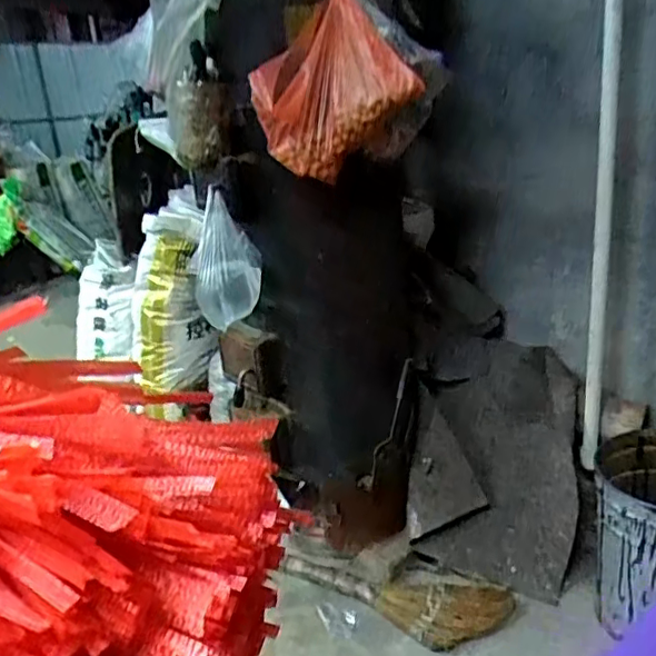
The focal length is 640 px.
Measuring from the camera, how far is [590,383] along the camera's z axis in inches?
55.02

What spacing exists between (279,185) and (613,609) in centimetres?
103.9

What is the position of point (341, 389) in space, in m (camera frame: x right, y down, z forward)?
(0.031, 0.136, 1.411)

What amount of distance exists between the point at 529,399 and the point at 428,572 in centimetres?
44.9

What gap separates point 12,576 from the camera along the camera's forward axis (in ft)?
0.838

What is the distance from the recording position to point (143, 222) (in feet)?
5.074

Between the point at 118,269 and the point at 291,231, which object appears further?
the point at 118,269

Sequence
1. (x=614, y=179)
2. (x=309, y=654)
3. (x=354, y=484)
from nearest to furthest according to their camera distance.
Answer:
(x=614, y=179) < (x=309, y=654) < (x=354, y=484)

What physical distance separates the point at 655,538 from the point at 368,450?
0.583 meters

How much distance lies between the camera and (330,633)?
1318mm

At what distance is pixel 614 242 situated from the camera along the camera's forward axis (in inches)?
52.20

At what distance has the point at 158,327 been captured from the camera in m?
1.653

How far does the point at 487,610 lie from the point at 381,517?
11.32 inches

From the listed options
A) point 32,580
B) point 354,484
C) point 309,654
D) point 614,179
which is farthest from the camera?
point 354,484

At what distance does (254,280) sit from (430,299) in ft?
1.472

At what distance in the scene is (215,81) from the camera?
114.6 cm

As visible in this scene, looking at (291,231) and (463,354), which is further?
(463,354)

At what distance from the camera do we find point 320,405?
1387 mm

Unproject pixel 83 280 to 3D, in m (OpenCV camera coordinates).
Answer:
(-0.688, -0.133, 1.805)

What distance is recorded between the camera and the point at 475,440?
57.38 inches

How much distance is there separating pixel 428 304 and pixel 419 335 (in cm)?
7.4

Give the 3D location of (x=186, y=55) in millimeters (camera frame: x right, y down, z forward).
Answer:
(-254, -489, 1146)

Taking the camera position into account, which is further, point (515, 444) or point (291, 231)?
point (515, 444)
